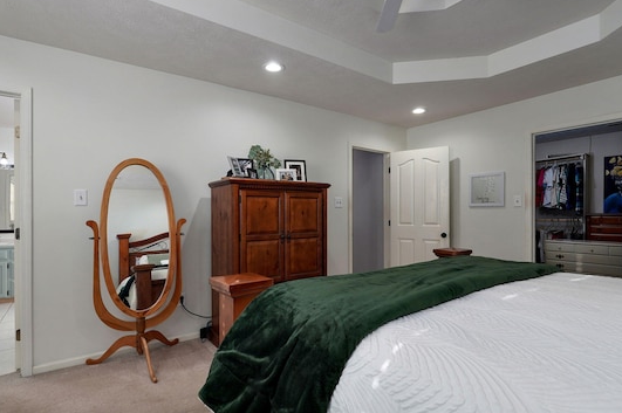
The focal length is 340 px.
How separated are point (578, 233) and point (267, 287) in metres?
5.03

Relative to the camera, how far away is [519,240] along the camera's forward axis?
12.5 feet

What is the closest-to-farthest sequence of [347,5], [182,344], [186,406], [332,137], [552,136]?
[186,406], [347,5], [182,344], [332,137], [552,136]

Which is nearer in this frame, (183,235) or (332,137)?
(183,235)

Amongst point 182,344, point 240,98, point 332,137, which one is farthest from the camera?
point 332,137

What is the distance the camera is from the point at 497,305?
1270 mm

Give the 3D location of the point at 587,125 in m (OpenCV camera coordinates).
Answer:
(2.67, -0.77, 3.44)

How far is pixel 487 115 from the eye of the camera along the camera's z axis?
4.14 m

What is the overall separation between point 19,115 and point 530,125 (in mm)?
4665

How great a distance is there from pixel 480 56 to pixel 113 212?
11.2ft

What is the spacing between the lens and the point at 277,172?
134 inches

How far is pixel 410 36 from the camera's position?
9.34 feet

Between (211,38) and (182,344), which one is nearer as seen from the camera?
(211,38)

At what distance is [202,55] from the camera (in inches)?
105

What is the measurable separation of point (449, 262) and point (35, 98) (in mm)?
3043

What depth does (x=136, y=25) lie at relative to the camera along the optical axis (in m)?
2.24

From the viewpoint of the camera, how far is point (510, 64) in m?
3.06

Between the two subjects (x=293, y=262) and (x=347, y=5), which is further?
(x=293, y=262)

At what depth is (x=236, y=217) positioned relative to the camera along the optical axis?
2.75 m

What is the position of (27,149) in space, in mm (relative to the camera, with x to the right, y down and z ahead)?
(-2017, -405, 2341)

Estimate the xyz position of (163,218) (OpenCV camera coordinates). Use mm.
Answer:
(-1213, 100, 2717)

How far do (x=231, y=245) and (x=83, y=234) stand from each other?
113cm

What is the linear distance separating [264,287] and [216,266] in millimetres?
1666
